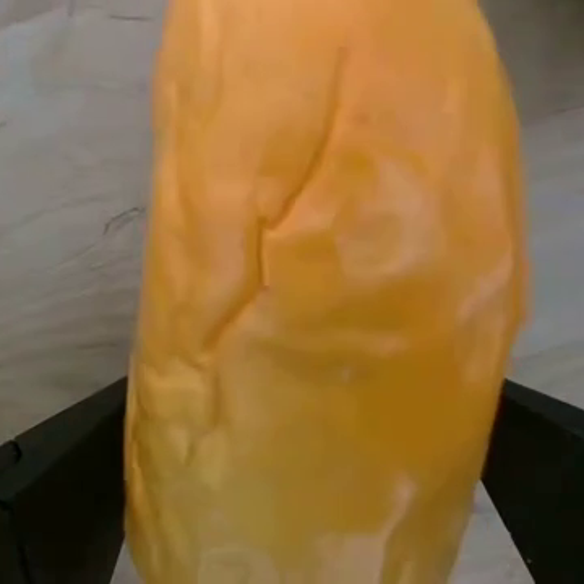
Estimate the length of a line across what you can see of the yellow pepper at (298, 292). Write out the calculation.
Actual span ≈ 5.8 cm
Edge pixels: (141, 292), (524, 292)
Span in pixels = 524 - 141 = 383 px
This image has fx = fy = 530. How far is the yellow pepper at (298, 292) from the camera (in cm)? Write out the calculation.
Depth = focal length * actual span / span in pixels = 530 * 5.8 / 383 = 8.0 cm
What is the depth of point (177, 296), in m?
0.077
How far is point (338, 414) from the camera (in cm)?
7.5
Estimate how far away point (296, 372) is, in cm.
7.5
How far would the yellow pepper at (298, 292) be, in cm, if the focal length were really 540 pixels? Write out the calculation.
Depth = focal length * actual span / span in pixels = 540 * 5.8 / 383 = 8.2 cm
